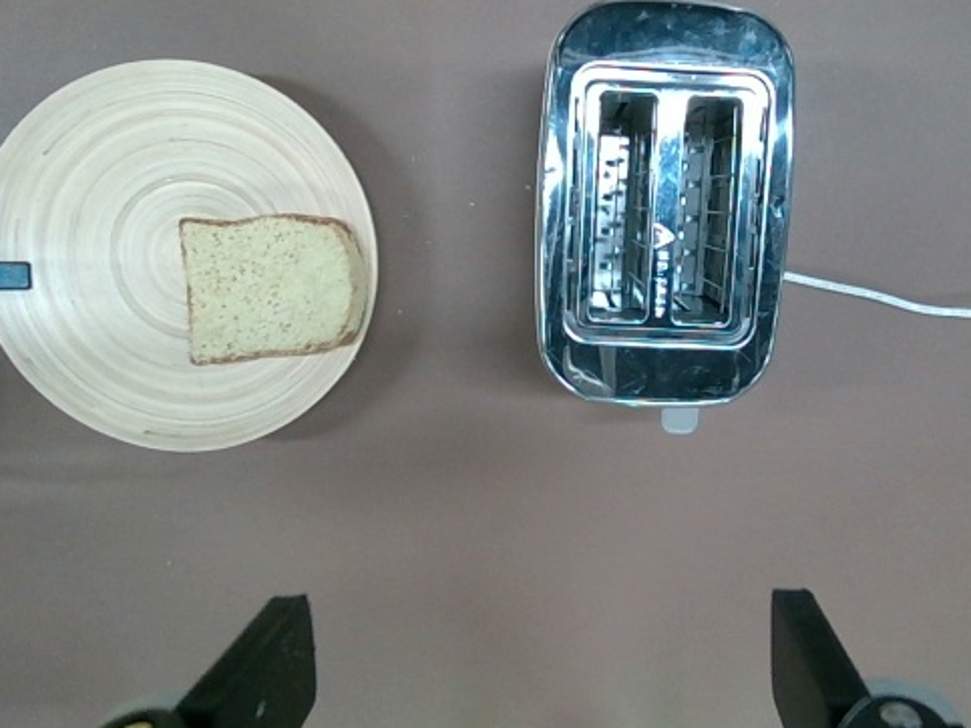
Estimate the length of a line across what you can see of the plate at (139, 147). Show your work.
True span ~ 30.9 cm
Edge pixels: (174, 61), (174, 449)
Apparent span = 449 - 61 = 388 px
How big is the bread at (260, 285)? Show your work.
True span ~ 15.1 cm
Edge pixels: (188, 292), (369, 277)
Apparent span = sqrt((369 - 188)**2 + (292 - 277)**2) = 182 px
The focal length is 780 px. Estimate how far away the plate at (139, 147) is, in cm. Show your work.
Distance = focal length * true span / apparent span = 780 * 30.9 / 388 = 62.1 cm
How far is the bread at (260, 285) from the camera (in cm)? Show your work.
Distance = focal length * true span / apparent span = 780 * 15.1 / 182 = 64.7 cm
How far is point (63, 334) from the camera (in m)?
0.628
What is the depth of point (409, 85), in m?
0.632
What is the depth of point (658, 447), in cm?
68.6
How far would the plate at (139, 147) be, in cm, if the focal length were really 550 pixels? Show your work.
Distance = focal length * true span / apparent span = 550 * 30.9 / 388 = 43.8 cm
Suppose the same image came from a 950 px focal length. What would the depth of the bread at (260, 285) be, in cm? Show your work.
Distance = focal length * true span / apparent span = 950 * 15.1 / 182 = 78.8 cm
